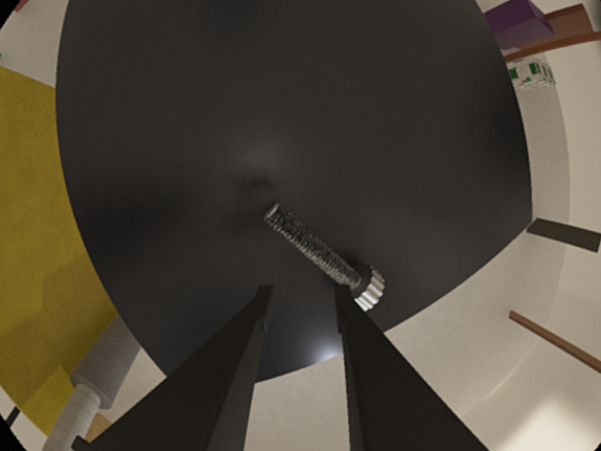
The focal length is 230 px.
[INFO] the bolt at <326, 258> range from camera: 0.191 metres
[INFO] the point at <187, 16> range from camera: 0.146 metres
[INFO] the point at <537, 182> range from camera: 1.398 metres
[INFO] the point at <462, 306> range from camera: 1.386 metres
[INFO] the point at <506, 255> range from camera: 1.422 metres
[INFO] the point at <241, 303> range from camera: 0.219 metres
